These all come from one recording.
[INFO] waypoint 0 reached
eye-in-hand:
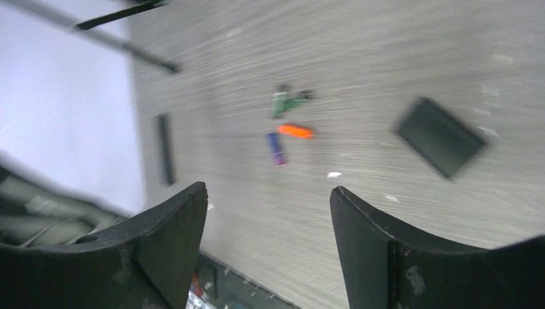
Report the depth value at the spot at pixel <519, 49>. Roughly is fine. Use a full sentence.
The depth of the spot at pixel <519, 49> is 7 inches.
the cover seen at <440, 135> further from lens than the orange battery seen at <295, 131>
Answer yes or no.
No.
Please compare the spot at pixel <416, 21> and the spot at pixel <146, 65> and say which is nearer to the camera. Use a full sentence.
Comparing the spot at pixel <416, 21> with the spot at pixel <146, 65>, the nearer to the camera is the spot at pixel <416, 21>.
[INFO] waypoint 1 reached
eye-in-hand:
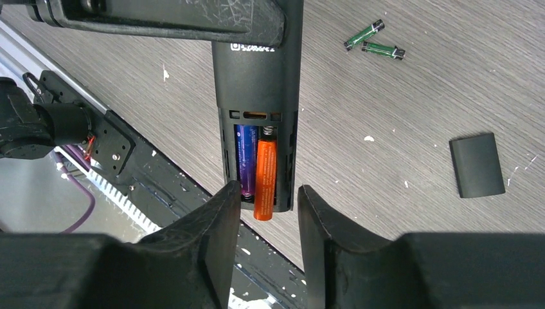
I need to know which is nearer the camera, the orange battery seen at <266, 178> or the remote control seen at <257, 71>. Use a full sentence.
Checking the orange battery seen at <266, 178> against the remote control seen at <257, 71>, the one with less depth is the remote control.
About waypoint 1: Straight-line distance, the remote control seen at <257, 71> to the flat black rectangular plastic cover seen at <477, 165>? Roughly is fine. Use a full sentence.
The distance from the remote control seen at <257, 71> to the flat black rectangular plastic cover seen at <477, 165> is 11 inches.
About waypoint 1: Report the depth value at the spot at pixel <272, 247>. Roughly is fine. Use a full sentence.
The camera is separated from the spot at pixel <272, 247> by 15 inches.
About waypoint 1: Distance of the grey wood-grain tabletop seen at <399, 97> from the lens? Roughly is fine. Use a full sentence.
The grey wood-grain tabletop seen at <399, 97> sits 12 inches from the camera.
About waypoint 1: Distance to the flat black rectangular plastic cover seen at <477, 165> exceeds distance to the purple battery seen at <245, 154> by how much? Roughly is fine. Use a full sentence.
The flat black rectangular plastic cover seen at <477, 165> is farther from the camera than the purple battery seen at <245, 154> by 5 inches.
